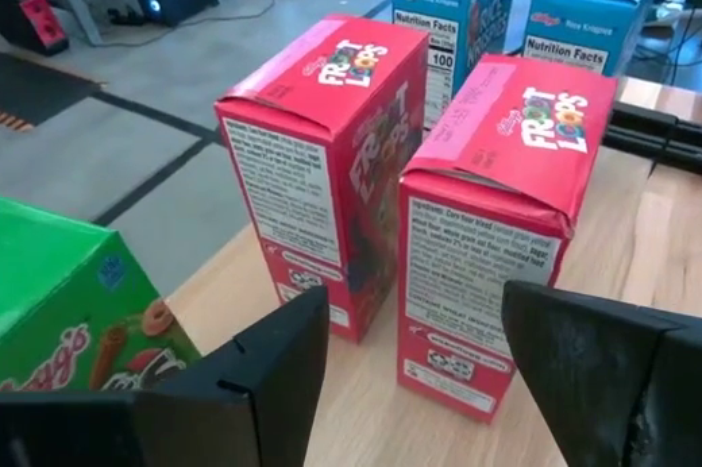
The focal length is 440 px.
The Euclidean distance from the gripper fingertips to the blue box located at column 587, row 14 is 15.2 cm.
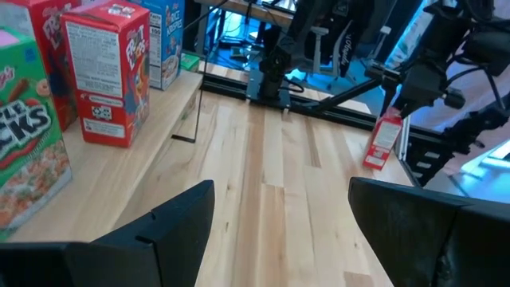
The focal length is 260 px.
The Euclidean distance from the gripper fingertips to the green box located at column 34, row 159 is 17.7 cm.
